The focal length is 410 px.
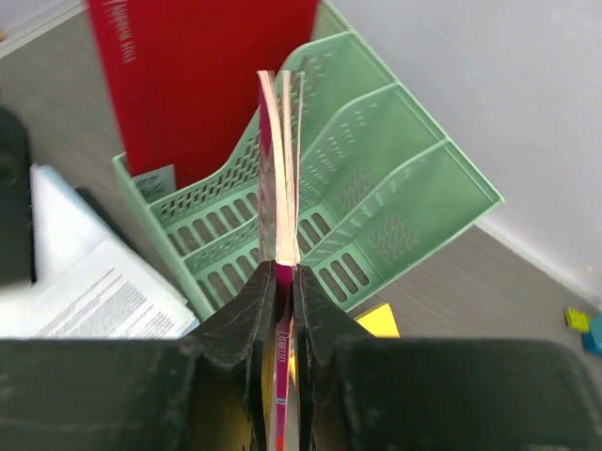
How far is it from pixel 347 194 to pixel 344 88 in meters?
0.156

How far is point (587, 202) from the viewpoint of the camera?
0.632 meters

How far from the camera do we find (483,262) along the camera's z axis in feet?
2.332

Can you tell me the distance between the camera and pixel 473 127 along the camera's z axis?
0.639 metres

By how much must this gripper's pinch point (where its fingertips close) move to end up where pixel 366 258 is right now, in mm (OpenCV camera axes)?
(107, 34, 481)

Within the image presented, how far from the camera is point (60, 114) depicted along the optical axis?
608mm

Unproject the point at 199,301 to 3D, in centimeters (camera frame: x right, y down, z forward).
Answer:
(-12.0, 8.9, 47.7)

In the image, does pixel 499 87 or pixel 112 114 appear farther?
pixel 112 114

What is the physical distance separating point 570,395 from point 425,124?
42.7 centimetres

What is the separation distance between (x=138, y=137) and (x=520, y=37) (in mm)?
485

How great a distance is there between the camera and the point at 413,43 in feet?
1.942

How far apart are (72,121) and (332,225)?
0.430 metres

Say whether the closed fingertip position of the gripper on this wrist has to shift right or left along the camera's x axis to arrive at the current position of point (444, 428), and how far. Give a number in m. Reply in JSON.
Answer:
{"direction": "right", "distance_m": 0.017}

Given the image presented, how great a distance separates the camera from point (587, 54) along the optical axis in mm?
492

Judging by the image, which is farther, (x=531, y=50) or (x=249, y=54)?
(x=531, y=50)

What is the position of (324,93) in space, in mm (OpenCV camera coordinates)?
(30, -170, 525)

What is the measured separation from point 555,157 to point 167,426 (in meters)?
0.700

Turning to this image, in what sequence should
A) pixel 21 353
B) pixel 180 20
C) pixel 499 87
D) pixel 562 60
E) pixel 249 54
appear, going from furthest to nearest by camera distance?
pixel 499 87 > pixel 562 60 > pixel 249 54 > pixel 180 20 > pixel 21 353

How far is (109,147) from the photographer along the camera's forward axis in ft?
1.993

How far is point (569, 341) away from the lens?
688mm

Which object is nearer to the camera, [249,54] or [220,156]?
[249,54]

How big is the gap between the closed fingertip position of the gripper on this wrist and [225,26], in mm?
355

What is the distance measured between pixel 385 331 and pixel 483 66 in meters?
0.386

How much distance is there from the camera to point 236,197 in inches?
24.63

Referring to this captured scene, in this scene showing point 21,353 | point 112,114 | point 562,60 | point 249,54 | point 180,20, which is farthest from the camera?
point 112,114

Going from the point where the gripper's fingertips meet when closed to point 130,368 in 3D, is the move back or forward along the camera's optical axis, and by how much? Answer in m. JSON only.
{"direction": "back", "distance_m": 0.117}

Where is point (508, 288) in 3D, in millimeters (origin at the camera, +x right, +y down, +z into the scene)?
(354, 109, 700)
